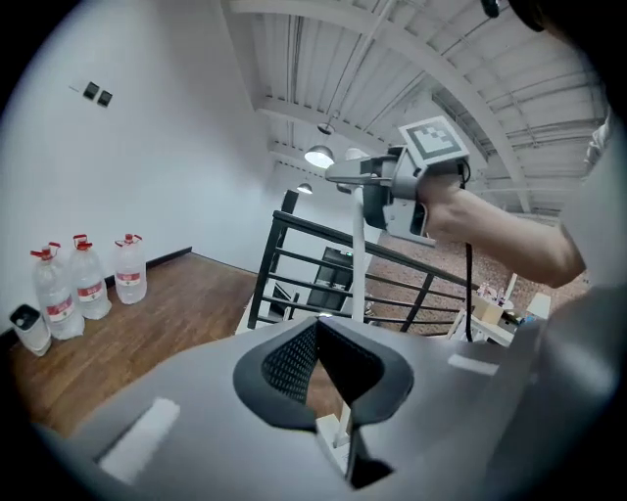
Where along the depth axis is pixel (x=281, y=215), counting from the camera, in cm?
~87.9 centimetres

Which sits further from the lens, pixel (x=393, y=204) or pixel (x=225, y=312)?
pixel (x=225, y=312)

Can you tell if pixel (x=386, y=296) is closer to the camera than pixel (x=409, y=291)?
no

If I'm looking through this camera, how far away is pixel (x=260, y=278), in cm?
~92.0 centimetres

